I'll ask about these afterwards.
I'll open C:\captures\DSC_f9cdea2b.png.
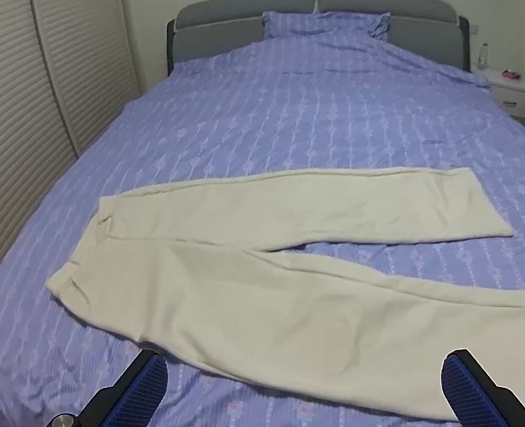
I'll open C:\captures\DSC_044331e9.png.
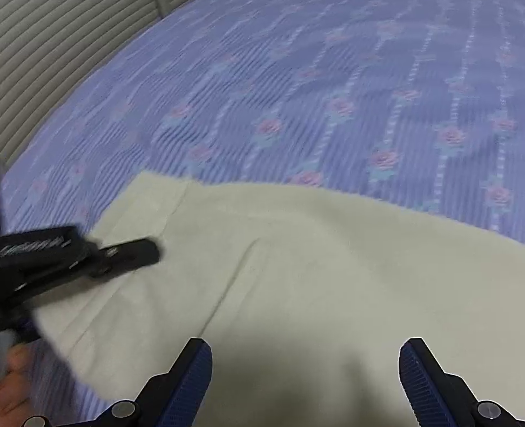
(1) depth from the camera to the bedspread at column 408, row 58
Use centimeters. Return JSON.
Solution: {"result_cm": 32}
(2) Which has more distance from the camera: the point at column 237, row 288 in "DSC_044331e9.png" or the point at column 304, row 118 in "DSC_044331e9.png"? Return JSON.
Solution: {"result": "point at column 304, row 118 in \"DSC_044331e9.png\""}
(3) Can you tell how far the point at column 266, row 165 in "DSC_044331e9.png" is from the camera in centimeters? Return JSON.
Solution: {"result_cm": 27}
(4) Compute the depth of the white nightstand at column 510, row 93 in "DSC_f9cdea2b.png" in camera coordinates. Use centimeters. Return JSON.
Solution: {"result_cm": 164}
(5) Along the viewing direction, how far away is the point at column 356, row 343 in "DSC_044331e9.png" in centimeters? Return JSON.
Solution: {"result_cm": 17}
